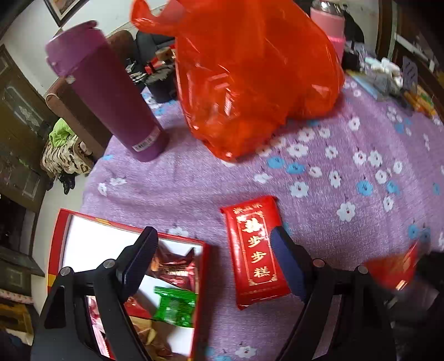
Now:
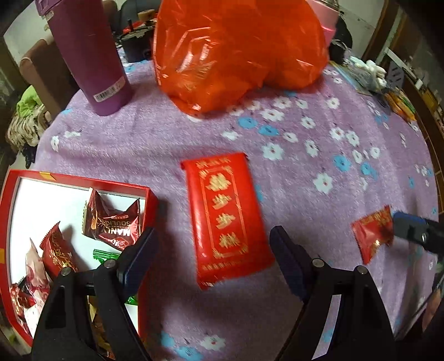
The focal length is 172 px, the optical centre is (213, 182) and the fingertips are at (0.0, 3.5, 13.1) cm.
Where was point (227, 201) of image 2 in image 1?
[260, 241]
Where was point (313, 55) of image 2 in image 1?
[329, 78]
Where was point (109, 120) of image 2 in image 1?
[150, 166]
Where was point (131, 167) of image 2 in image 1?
[178, 213]
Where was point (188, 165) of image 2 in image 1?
[226, 211]
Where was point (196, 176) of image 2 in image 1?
[233, 220]
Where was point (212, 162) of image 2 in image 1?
[246, 208]
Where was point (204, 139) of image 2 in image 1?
[239, 185]
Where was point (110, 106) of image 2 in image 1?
[149, 154]
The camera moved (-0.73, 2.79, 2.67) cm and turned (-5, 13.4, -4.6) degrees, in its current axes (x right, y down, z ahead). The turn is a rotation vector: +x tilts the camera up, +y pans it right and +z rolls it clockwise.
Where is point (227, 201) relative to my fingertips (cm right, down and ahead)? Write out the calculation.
In image 1: (260, 241)
Lens distortion: too large to triangulate
Depth ~ 13.0 cm
Right of the camera = (x - centre x) * depth / focal length = (227 - 213) * 13.0 / 172 = 1.1 cm
Down from the camera = (y - centre y) * depth / focal length = (201 - 182) * 13.0 / 172 = 1.4 cm
From the fingertips = (right, down, depth) - fingertips = (1.1, 1.4, 13.0) - (0.0, 3.5, 13.1) = (1.1, -2.1, -0.1) cm
Between the fingers? no
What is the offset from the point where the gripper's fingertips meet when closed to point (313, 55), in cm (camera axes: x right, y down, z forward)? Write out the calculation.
In image 1: (329, 78)
Lens distortion: too large to triangulate
Depth ~ 15.1 cm
Right of the camera ~ 13.2 cm
Down from the camera ~ -16.7 cm
From the fingertips = (right, down, depth) - fingertips = (13.2, -16.7, 15.1) - (0.0, 3.5, 13.1) = (13.2, -20.2, 2.0) cm
Between the fingers? no
